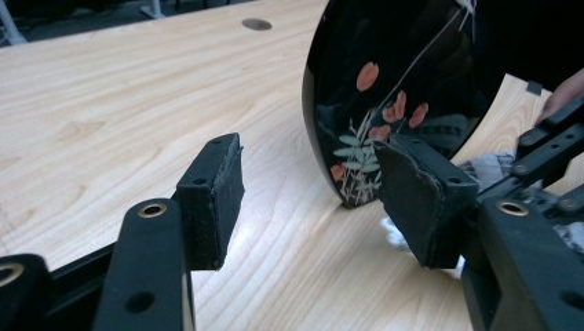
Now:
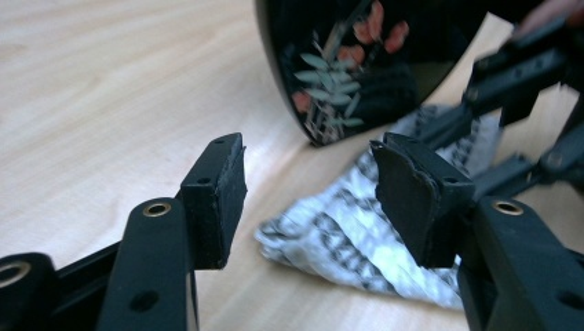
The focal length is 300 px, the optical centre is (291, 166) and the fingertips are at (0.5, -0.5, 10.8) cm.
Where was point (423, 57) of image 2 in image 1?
[440, 129]
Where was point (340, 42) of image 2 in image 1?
[371, 124]
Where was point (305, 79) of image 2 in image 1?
[340, 154]
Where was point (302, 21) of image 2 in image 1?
[342, 113]
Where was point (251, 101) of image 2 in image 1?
[289, 166]
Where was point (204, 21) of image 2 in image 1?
[246, 93]
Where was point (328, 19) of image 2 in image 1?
[362, 109]
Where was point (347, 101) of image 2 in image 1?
[377, 168]
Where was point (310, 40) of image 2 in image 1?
[347, 125]
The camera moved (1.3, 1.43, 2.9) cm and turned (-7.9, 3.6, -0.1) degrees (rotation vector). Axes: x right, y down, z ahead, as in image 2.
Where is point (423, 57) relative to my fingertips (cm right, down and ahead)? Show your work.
In image 1: (440, 129)
Lens distortion: small
Corrected for the turn = (440, 129) rotated by (7.9, -3.6, 0.1) degrees = (421, 88)
Disparity in y = 88 − 57 = 31 px
Pixels from centre = 88 − 166 = -78 px
Depth = (focal length × move down − pixels from centre × move ahead) / disparity = (300 × 1.43 − (-78) × 2.9) / 31 = (429 − (-226.2)) / 31 = 655.2 / 31 = 21.1 cm
Right of the camera = (x − centre x) × depth / focal length = (423 − 291) × 21.1 / 300 = 9.3 cm
Down from the camera = (y − centre y) × depth / focal length = (57 − 166) × 21.1 / 300 = -7.7 cm
From the fingertips = (right, down, depth) − fingertips = (9.3, -7.7, 21.1) − (0.5, -0.5, 10.8) = (8.8, -7.2, 10.3) cm
Between the fingers? no
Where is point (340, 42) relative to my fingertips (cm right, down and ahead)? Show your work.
In image 1: (371, 124)
Lens distortion: small
Corrected for the turn = (371, 124) rotated by (7.9, -3.6, 0.1) degrees = (353, 82)
Disparity in y = 82 − 42 = 40 px
Pixels from centre = 82 − 166 = -84 px
Depth = (focal length × move down − pixels from centre × move ahead) / disparity = (300 × 1.43 − (-84) × 2.9) / 40 = (429 − (-243.6)) / 40 = 672.6 / 40 = 16.8 cm
Right of the camera = (x − centre x) × depth / focal length = (340 − 291) × 16.8 / 300 = 2.7 cm
Down from the camera = (y − centre y) × depth / focal length = (42 − 166) × 16.8 / 300 = -6.9 cm
From the fingertips = (right, down, depth) − fingertips = (2.7, -6.9, 16.8) − (0.5, -0.5, 10.8) = (2.2, -6.4, 6.0) cm
Between the fingers? no
